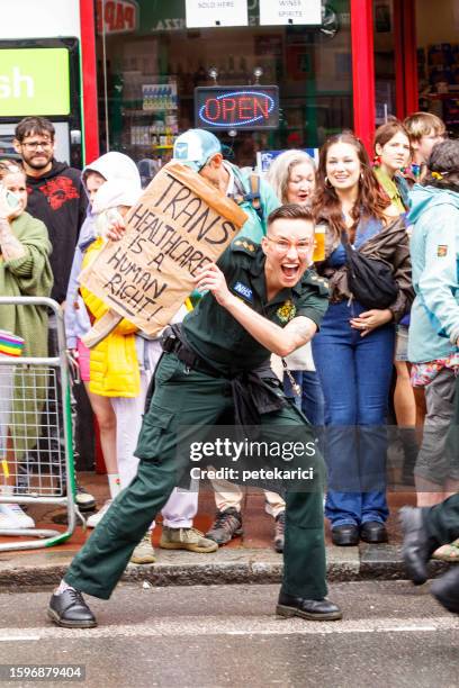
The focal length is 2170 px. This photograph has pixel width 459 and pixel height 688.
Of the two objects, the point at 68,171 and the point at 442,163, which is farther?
the point at 68,171

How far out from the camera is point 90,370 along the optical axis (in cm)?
1117

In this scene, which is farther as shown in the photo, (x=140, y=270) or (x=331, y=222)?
(x=331, y=222)

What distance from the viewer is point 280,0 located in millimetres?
13656

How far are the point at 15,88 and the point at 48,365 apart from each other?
9.77 ft

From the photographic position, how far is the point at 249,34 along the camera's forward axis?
1368 centimetres

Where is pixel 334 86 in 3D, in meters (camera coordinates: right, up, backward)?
(0.66, 1.63, -13.68)

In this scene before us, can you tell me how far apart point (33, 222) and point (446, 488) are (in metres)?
2.91

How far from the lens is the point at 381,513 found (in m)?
11.2

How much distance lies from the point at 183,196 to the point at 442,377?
2050 mm

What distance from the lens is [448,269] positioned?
9.94 metres

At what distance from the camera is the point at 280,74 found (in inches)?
538

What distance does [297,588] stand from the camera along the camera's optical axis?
9.24m

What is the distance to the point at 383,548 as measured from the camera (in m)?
10.8

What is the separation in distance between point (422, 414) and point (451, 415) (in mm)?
2798

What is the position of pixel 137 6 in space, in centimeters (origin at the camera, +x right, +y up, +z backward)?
(-58, 212, -1362)

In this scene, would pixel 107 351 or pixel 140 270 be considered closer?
pixel 140 270

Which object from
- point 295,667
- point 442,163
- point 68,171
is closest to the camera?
point 295,667

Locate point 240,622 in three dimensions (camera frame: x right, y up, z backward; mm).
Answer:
(46, -1199, -9352)

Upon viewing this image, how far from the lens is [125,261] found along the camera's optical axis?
9.08m

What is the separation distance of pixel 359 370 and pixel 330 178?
1.00 m

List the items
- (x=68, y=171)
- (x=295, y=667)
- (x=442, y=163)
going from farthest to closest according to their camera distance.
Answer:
1. (x=68, y=171)
2. (x=442, y=163)
3. (x=295, y=667)

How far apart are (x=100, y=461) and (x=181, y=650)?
4968 mm
